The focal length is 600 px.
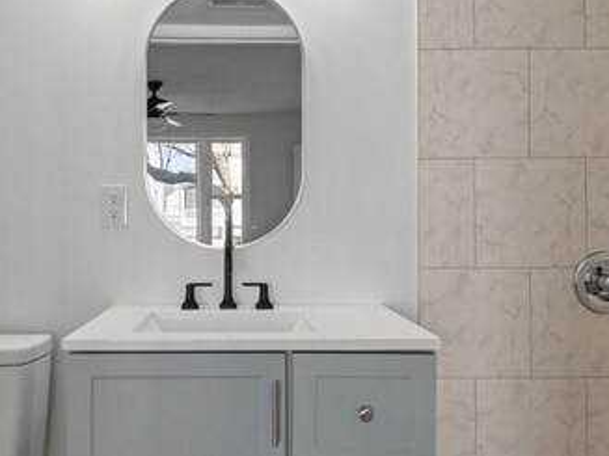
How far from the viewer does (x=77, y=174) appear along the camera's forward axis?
67.2 inches

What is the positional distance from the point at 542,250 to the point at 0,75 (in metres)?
1.66

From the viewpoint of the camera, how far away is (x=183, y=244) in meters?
1.75

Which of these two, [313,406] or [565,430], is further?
[565,430]

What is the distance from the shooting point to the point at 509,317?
72.0 inches

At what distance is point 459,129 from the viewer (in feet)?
5.98

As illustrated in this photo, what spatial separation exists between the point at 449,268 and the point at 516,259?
0.19 m

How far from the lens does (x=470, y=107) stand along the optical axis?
5.99 ft

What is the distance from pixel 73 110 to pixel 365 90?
86 cm

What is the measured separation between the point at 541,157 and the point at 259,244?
2.77 feet

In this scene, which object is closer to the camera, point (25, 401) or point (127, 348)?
point (127, 348)

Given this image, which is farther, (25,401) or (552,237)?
(552,237)

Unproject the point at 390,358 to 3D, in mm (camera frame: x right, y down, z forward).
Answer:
(173, 275, 1295)

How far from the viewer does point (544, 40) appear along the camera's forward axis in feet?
6.06

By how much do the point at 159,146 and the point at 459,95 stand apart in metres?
0.88

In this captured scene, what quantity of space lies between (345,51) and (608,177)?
32.9 inches

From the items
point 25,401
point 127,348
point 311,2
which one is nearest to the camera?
point 127,348

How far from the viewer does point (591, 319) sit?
1.85 m

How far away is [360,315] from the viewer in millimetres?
1626

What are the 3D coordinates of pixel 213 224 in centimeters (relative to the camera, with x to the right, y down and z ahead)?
(-28, -1, 177)

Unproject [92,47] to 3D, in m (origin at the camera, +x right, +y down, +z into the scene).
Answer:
(-0.63, -0.53, 1.71)

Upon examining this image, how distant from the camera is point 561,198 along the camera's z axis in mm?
1849

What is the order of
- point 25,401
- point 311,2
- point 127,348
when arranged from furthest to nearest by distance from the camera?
point 311,2
point 25,401
point 127,348
